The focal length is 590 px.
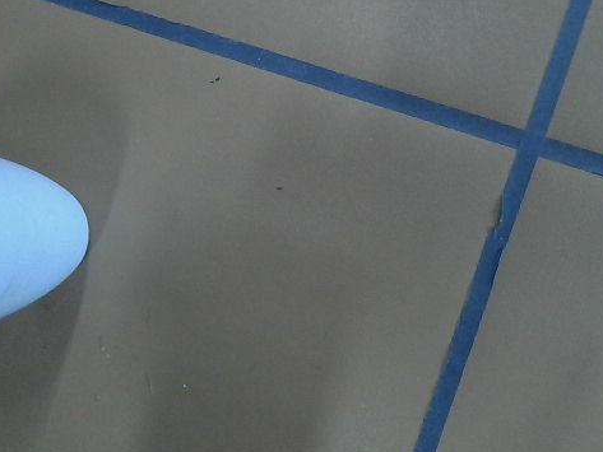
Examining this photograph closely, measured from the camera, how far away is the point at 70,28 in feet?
0.996

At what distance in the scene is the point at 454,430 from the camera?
0.289 meters

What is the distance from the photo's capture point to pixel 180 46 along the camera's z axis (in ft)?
0.978

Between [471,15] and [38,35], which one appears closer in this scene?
[471,15]

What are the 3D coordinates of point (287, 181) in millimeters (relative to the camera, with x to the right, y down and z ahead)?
(-7, -22, 294)

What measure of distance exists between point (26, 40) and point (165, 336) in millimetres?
173

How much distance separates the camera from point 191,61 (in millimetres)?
298

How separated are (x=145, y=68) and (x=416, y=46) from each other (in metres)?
0.137

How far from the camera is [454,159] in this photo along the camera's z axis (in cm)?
28.6

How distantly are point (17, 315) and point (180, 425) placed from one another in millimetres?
103

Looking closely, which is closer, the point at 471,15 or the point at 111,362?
the point at 471,15

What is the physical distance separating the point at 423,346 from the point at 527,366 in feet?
0.161

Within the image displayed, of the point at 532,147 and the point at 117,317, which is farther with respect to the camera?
the point at 117,317

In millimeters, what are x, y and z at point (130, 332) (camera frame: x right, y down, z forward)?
(-87, 55, 304)

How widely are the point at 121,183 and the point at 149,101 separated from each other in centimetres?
4.5

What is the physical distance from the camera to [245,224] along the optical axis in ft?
0.973

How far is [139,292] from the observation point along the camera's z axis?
30.3cm

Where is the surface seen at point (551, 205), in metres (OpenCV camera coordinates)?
(0.119, -0.010, 0.282)

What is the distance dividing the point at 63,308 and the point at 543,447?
0.247 metres

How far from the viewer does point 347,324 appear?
0.961 ft

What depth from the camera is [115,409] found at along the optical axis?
30.6 centimetres
